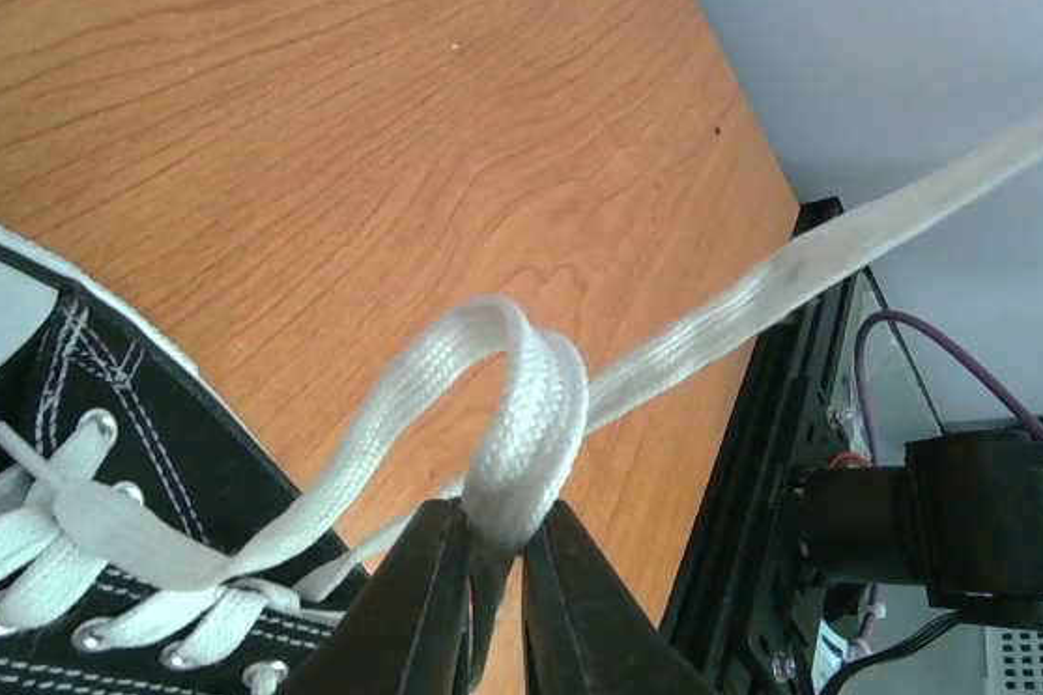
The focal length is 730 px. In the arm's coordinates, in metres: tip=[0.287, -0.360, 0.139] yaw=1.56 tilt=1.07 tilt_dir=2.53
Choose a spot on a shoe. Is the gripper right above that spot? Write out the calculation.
Shoe: pixel (27, 626)
Going straight down, the gripper lands at: (221, 549)
Error right in the picture ≈ -0.030 m
Error up in the picture ≈ -0.013 m
Picture right, in the arm's axes = (cos(yaw), sin(yaw)) = (cos(1.56), sin(1.56)) = (0.011, 1.000)
Picture up, in the arm's axes = (-sin(yaw), cos(yaw)) = (-1.000, 0.011)
Move = error right × picture right + error up × picture up = -0.030 × (0.011, 1.000) + (-0.013) × (-1.000, 0.011) = (0.013, -0.030) m
Goal = tip + move = (0.287, -0.360) + (0.013, -0.030) = (0.300, -0.390) m
Length of the move = √(0.013² + (-0.030)²) = 0.033 m
Lined up (within 0.02 m)? 0.033 ≥ 0.02, so no
